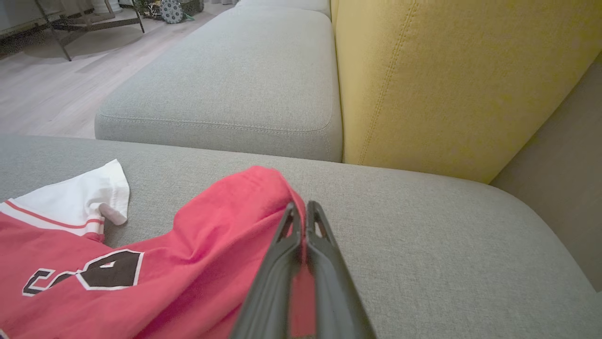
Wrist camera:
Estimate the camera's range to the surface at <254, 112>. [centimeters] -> 48.5 cm
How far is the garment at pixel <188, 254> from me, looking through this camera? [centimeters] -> 18.9 cm
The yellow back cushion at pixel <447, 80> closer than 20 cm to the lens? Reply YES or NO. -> NO
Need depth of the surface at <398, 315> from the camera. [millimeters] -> 203 mm
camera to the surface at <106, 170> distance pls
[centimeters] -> 30.3 cm
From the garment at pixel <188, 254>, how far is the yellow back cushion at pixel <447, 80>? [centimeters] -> 39.0 cm
